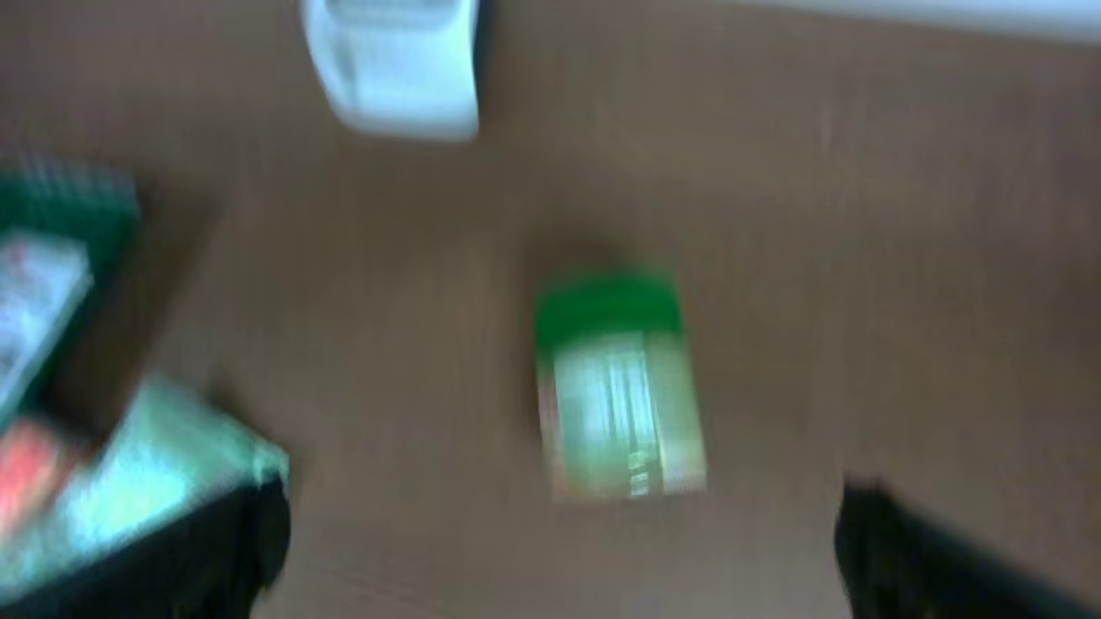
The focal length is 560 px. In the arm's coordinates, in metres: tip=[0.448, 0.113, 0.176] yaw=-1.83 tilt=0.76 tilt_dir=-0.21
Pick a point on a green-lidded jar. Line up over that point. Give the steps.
Green-lidded jar: at (616, 392)
Where the gripper would land: (565, 504)
Error right in the image ≈ 0.022 m
Error up in the image ≈ 0.043 m
Image right, in the arm's axes = (cos(yaw), sin(yaw)) = (cos(-1.83), sin(-1.83)) = (-0.256, -0.967)
Image up, in the arm's axes = (-sin(yaw), cos(yaw)) = (0.967, -0.256)
Move = error right * image right + error up * image up = 0.022 * (-0.256, -0.967) + 0.043 * (0.967, -0.256) = (0.036, -0.032) m
Goal = tip + move = (0.448, 0.113) + (0.036, -0.032) = (0.484, 0.081) m
Distance to move = sqrt(0.036^2 + (-0.032)^2) = 0.048 m
Already lined up (within 0.02 m)? 0.048 >= 0.02, so no
